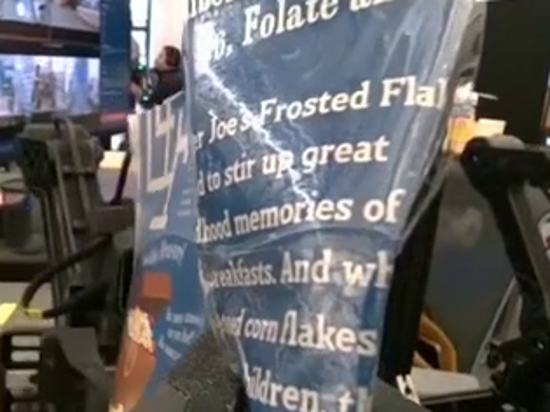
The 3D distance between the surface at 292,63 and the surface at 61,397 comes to 27 centimeters.
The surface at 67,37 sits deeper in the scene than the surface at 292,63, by 96 centimeters.
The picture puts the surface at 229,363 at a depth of 8 centimeters.
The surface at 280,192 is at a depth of 7 centimeters.
